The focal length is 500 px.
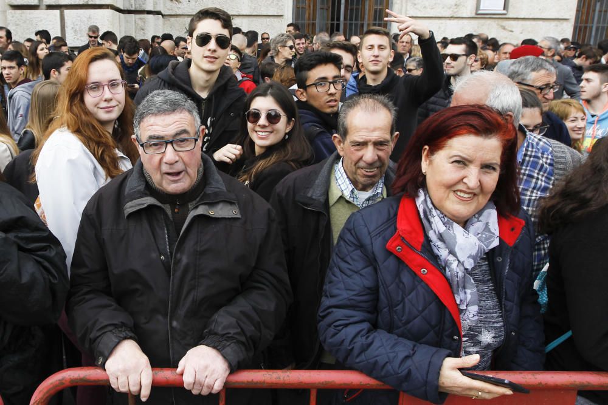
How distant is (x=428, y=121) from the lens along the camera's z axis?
1.93 m

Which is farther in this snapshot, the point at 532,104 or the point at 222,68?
the point at 222,68

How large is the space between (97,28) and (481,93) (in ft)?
30.4

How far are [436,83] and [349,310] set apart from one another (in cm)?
258

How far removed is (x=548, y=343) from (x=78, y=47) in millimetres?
11367

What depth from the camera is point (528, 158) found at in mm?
2730

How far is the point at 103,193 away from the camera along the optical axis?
6.71ft

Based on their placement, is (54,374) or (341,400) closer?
(54,374)

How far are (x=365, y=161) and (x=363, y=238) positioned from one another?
2.03 feet

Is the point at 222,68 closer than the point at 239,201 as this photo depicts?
No

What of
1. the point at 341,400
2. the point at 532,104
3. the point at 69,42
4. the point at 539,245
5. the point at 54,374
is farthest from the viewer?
the point at 69,42

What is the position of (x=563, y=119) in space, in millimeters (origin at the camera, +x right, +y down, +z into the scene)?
(2415, -770, 4684)

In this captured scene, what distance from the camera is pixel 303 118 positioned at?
11.2 ft

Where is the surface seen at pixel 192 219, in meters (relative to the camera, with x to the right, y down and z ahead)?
(-0.43, 0.07, 1.94)

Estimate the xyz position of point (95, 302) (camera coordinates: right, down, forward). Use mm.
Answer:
(-799, 383, 1930)

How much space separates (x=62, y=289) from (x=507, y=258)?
169 centimetres

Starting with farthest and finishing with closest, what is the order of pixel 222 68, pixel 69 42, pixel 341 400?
pixel 69 42
pixel 222 68
pixel 341 400

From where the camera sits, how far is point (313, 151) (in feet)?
10.1

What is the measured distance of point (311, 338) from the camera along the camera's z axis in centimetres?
243

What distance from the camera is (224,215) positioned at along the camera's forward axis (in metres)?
1.99

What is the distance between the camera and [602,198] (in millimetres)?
1822

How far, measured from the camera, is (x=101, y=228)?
198 centimetres

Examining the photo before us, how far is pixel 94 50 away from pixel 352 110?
1.42m
